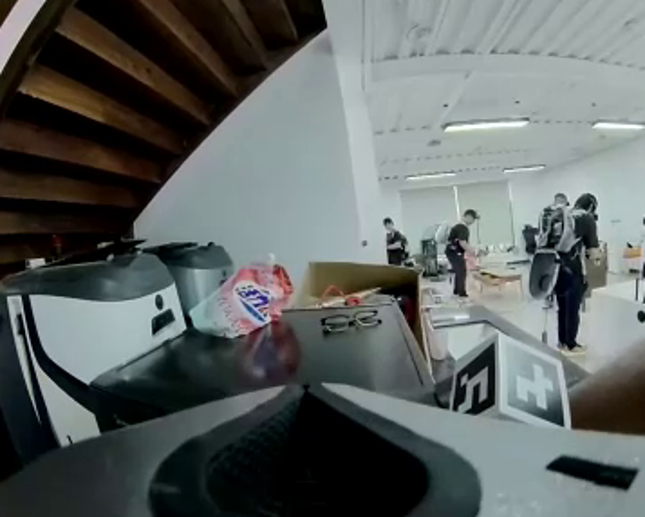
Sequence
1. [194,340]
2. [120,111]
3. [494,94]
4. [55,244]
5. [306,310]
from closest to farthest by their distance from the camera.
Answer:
1. [194,340]
2. [306,310]
3. [120,111]
4. [55,244]
5. [494,94]

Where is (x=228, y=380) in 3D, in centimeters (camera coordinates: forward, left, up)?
(42.7, 15.7, -20.9)

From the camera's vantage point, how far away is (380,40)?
1.849m

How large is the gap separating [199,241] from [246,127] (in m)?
0.853

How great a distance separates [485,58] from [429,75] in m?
0.603

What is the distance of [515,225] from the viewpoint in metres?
4.599

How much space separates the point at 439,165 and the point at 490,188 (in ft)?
4.027

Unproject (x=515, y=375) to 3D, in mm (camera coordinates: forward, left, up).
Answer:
(157, -130, -78)

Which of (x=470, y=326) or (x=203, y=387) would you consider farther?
(x=470, y=326)

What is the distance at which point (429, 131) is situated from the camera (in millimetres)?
3668

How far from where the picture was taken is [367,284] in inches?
51.91

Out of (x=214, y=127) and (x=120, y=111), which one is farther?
(x=214, y=127)

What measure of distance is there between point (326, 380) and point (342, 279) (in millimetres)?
903

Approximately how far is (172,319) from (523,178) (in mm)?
5851

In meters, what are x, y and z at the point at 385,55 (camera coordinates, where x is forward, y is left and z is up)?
(2.067, -0.590, 1.791)

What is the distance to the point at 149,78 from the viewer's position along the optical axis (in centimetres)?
103.2

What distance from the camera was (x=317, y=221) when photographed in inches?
68.91

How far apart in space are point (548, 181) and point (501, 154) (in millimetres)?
1318

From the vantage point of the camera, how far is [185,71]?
122.1 centimetres

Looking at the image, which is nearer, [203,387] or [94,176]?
[203,387]

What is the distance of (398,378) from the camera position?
1.284ft

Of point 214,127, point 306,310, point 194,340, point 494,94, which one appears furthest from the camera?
point 494,94

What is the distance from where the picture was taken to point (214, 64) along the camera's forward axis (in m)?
1.272
